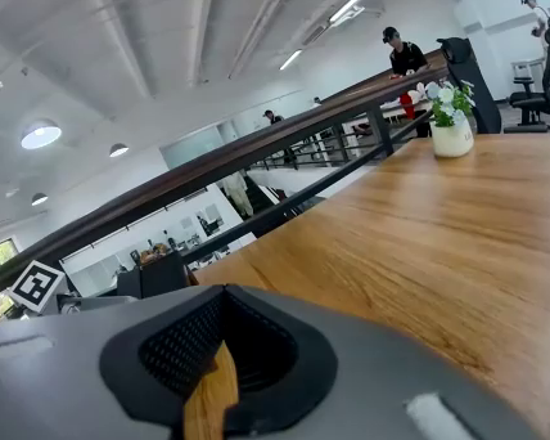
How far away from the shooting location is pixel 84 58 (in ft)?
5.148

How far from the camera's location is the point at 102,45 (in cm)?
161.5

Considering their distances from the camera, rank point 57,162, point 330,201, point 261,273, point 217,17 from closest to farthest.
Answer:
1. point 261,273
2. point 330,201
3. point 217,17
4. point 57,162

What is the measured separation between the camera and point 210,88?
16.485 feet

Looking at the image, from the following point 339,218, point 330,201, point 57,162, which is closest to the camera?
point 339,218

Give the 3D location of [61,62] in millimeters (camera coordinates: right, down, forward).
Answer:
(-3366, -2520, 1265)

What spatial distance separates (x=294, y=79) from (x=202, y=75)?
330.1 cm

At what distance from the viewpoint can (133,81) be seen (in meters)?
3.056

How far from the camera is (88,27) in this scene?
1.117 m

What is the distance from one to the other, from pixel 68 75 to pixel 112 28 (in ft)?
4.253

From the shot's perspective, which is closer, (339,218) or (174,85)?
(339,218)

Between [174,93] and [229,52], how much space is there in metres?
2.118

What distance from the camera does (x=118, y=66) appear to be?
7.640ft

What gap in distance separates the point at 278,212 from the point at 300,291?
40.1cm

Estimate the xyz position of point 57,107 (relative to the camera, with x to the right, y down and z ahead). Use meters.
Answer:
(-4.271, -2.158, 1.908)

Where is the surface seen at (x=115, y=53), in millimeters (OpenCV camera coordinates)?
(-2813, -3065, 1971)

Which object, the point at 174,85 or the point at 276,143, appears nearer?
the point at 276,143

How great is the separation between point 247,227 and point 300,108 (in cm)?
682.0

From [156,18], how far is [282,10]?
271.4 cm

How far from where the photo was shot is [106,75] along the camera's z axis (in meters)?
2.297

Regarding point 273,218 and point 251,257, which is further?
point 273,218

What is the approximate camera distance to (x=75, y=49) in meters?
1.277

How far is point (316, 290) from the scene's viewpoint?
0.318 m
